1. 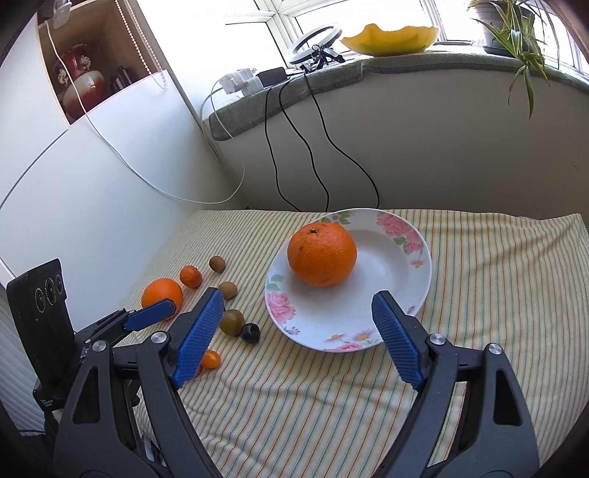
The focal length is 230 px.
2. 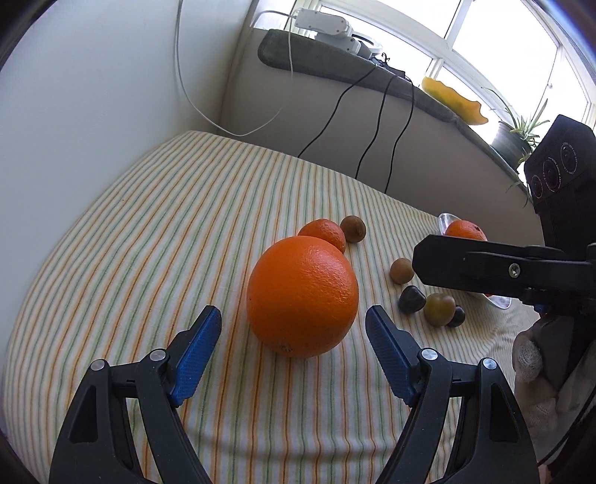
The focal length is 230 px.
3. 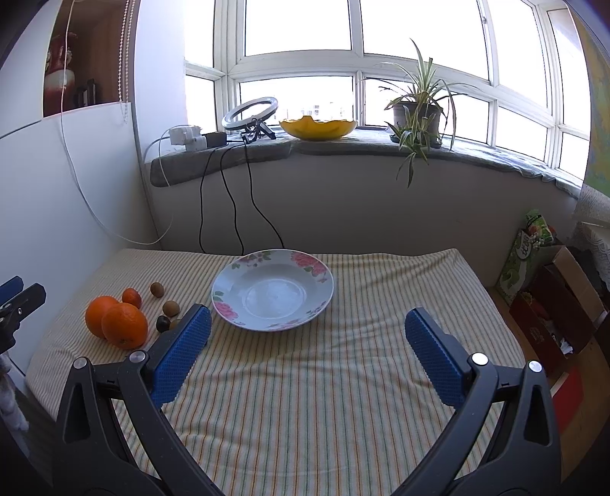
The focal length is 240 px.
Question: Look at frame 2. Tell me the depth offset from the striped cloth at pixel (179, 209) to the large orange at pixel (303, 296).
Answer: -8.2 centimetres.

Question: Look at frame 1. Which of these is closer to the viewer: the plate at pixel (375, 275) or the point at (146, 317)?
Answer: The point at (146, 317).

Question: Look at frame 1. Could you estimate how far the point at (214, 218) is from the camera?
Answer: 48.6 centimetres.

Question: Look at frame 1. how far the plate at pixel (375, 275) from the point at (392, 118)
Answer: 28.1 centimetres.

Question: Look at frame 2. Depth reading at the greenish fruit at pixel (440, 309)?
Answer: 17.6 centimetres.

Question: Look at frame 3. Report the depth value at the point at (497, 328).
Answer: 24.9 centimetres.

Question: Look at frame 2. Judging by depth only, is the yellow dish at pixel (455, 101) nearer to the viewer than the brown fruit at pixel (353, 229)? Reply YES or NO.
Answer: NO.

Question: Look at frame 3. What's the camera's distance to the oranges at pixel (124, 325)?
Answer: 22.5 centimetres.

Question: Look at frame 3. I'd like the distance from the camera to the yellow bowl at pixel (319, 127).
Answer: 48.2 centimetres.

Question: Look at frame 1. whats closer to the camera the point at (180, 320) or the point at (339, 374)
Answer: The point at (180, 320).

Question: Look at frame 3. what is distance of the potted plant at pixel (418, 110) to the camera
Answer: 40.5 centimetres.

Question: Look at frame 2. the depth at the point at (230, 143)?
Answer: 28.7 centimetres.

